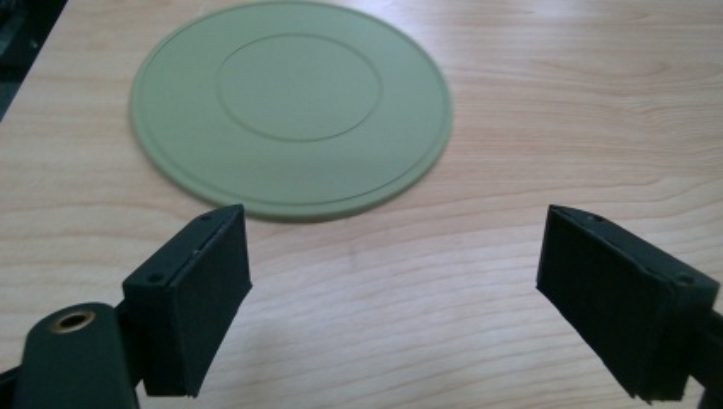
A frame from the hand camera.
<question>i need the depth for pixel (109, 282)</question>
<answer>0.13m</answer>
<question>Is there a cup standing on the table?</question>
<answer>No, there is no cup in view.</answer>
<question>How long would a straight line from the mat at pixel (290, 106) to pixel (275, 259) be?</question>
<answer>0.08m</answer>
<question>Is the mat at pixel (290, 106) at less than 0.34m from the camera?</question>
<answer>yes</answer>
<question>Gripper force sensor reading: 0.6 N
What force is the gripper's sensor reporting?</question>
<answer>The gripper's force sensor is reporting 0.6 N.</answer>
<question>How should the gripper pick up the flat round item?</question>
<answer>Pinch it by its rim, with one finger slid under the edge if possible, and lift gently.</answer>
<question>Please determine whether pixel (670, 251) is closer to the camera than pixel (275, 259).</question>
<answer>no</answer>
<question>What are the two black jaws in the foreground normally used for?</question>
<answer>Gripping and holding objects</answer>
